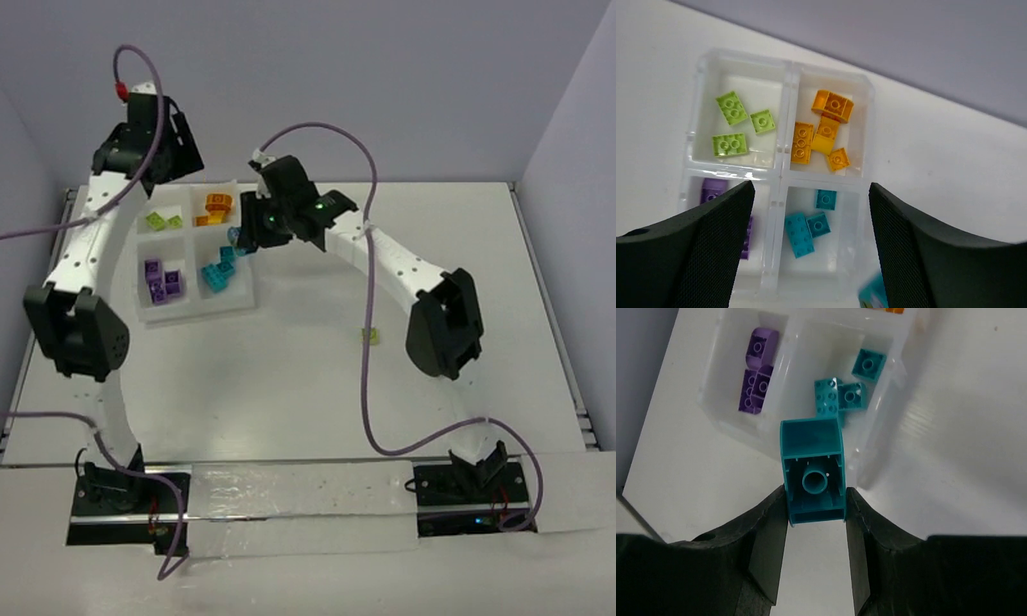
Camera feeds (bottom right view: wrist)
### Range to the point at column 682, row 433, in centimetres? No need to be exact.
Roughly 46 centimetres from the viewpoint.

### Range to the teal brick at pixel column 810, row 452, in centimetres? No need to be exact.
Roughly 13 centimetres from the viewpoint.

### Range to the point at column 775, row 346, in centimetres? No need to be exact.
Roughly 36 centimetres from the viewpoint.

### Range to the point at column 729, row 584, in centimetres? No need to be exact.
Roughly 6 centimetres from the viewpoint.

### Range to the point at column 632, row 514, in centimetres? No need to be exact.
Roughly 53 centimetres from the viewpoint.

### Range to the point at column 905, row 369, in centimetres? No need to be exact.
Roughly 28 centimetres from the viewpoint.

